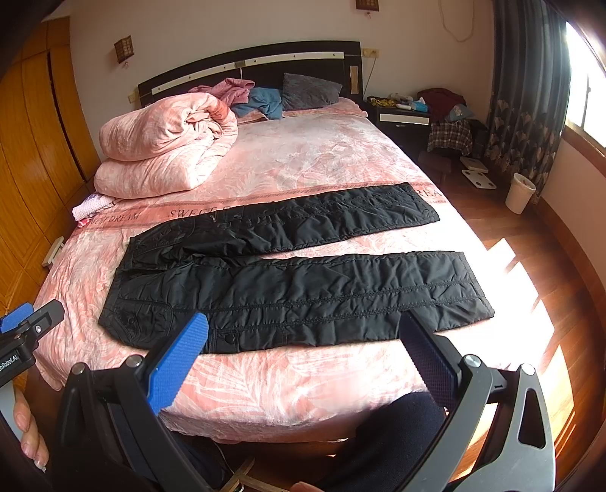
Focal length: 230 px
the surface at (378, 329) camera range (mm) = 390
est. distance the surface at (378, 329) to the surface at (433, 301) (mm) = 135
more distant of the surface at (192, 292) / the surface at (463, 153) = surface at (463, 153)
